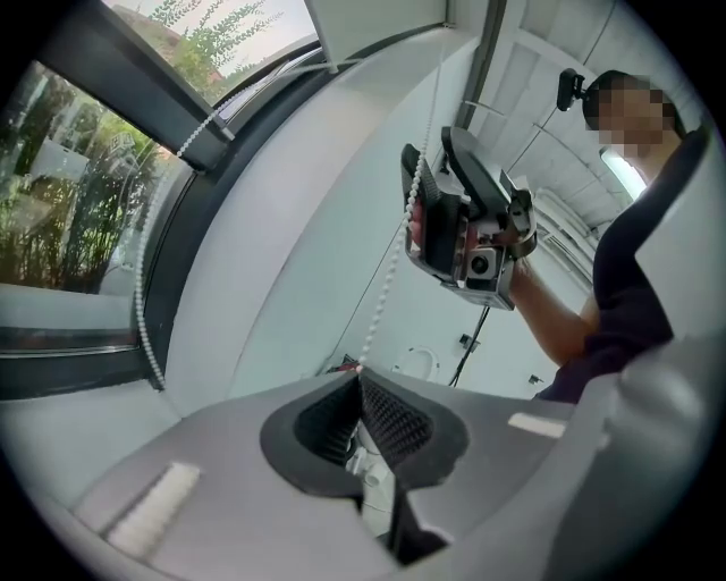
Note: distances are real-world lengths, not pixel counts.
Estimate the distance that separates the spot at pixel <383, 158> and the spot at pixel <366, 199>. My estimate is 99 millimeters.
Which object lies further away from the lens, the spot at pixel <292, 268> or the spot at pixel <430, 180>? It would be the spot at pixel <292, 268>.
When you look at this photo, can you tell me which of the two, the spot at pixel <214, 384> or the spot at pixel <366, 199>, is positioned farther away from the camera that took it? The spot at pixel <366, 199> is deeper.
Please report the distance between the lens and the spot at pixel <383, 158>. 319 millimeters or so.
